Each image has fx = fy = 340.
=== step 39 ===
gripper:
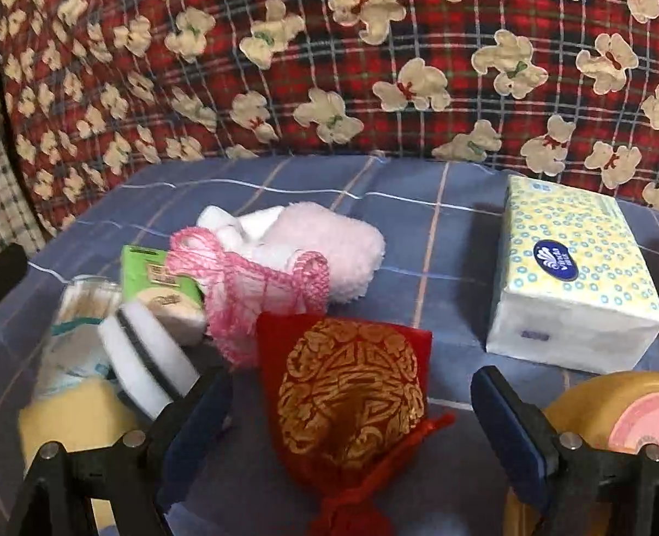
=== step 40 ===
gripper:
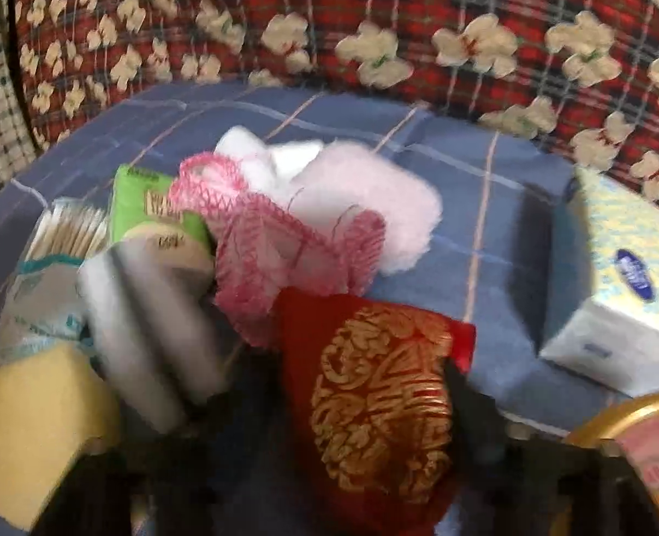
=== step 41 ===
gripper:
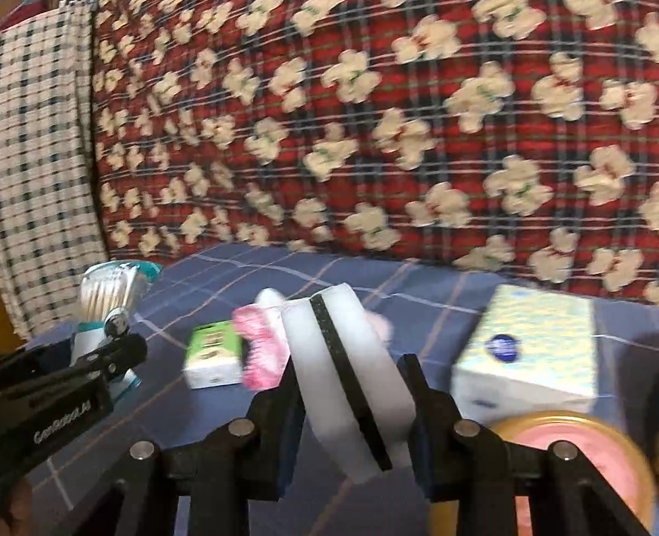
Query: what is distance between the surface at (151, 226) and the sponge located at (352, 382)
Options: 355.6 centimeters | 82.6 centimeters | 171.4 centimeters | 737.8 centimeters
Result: 82.6 centimeters
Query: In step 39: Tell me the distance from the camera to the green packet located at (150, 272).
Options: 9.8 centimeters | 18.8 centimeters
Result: 18.8 centimeters
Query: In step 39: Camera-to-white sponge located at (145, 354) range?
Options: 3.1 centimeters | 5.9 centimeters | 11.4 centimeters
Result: 11.4 centimeters
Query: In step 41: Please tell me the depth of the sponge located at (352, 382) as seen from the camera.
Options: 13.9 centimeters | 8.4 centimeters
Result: 8.4 centimeters
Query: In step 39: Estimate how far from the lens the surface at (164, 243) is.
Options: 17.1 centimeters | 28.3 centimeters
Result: 28.3 centimeters
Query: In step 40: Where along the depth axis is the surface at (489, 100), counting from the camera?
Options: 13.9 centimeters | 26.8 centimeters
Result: 26.8 centimeters
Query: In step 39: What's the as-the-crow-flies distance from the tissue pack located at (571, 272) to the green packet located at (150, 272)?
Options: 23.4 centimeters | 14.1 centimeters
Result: 23.4 centimeters
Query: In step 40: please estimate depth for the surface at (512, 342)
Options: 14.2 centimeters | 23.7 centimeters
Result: 14.2 centimeters
